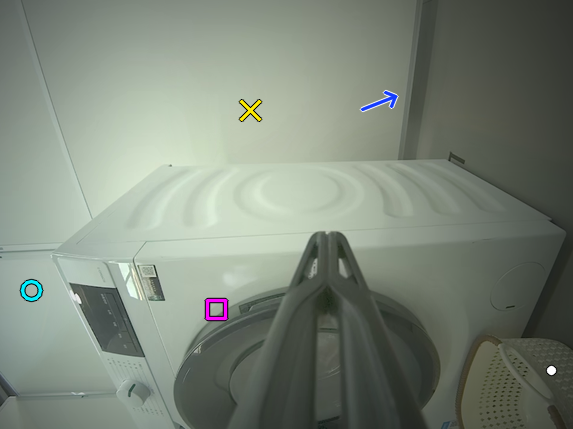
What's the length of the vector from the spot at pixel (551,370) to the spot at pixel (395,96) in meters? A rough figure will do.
0.87

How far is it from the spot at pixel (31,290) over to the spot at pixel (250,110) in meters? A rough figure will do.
1.02

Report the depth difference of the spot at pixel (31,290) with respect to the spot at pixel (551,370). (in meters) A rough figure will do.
0.69

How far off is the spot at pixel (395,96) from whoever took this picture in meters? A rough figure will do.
0.97

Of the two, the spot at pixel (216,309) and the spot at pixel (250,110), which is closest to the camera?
spot at pixel (216,309)

